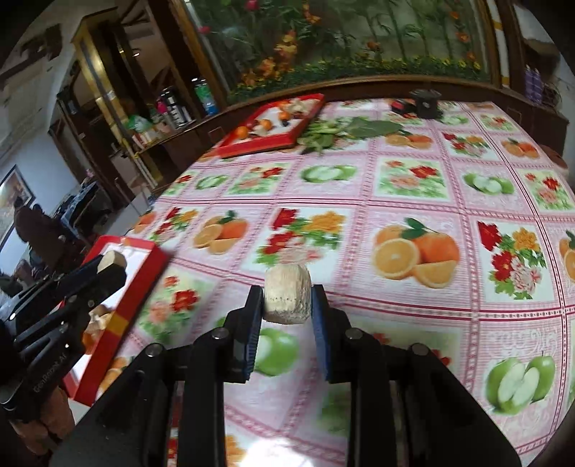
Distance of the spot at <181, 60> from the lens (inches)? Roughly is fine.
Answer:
~43 inches
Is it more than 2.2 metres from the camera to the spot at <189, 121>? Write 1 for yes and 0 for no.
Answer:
0
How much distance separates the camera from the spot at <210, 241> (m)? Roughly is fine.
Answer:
~0.28 metres
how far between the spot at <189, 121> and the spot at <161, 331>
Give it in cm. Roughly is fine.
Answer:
~174 centimetres
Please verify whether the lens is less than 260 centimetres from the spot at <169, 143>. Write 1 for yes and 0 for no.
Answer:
1
